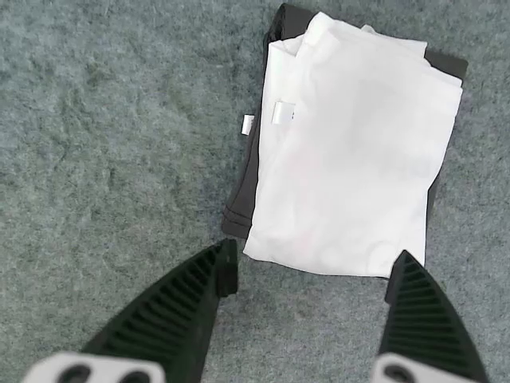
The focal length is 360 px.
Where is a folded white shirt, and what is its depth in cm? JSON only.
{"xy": [355, 167], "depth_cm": 23.9}
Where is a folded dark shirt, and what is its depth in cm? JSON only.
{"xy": [253, 183], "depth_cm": 25.5}
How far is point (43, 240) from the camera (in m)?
0.258
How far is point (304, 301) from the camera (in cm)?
29.6
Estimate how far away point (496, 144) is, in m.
0.305
